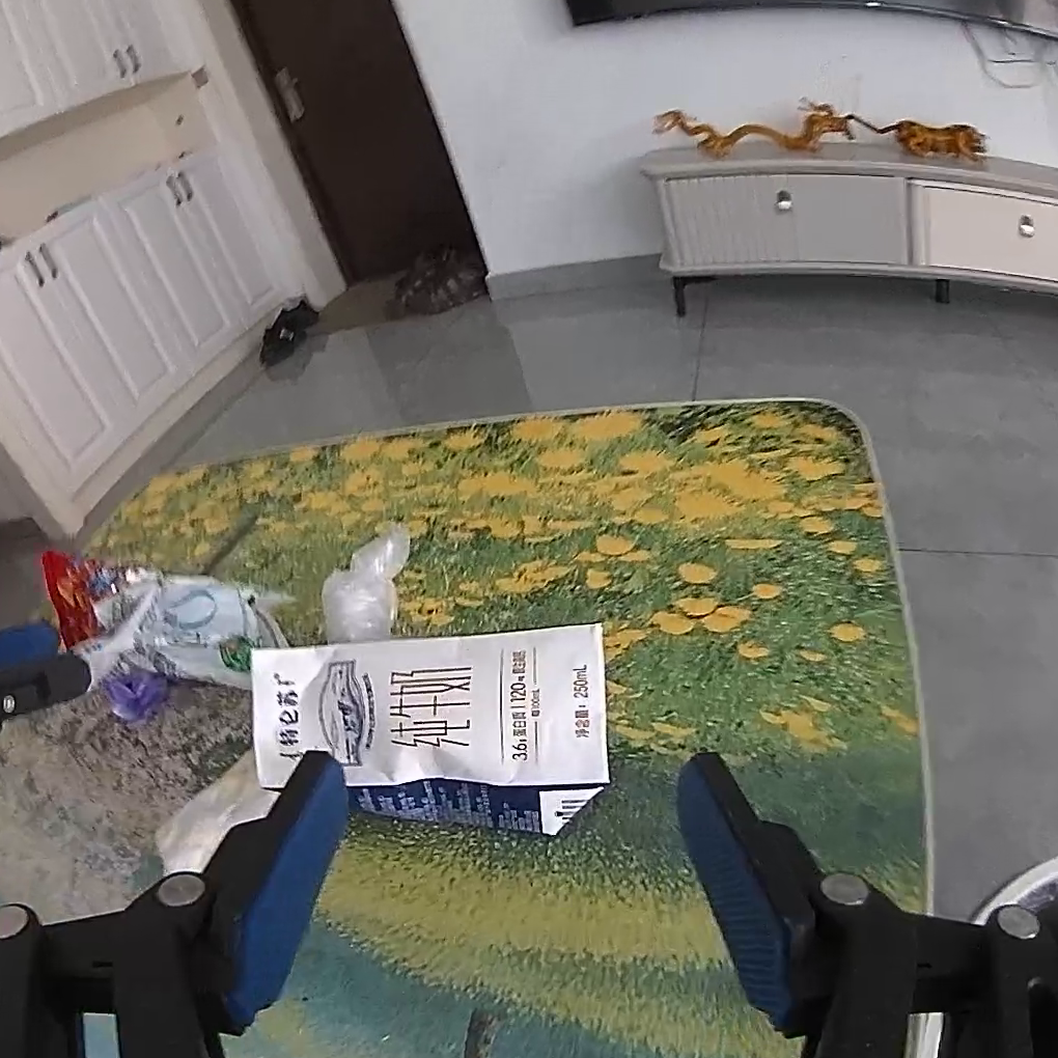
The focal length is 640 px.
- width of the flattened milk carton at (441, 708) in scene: 6.5 centimeters
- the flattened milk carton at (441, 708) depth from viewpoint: 21.1 centimeters
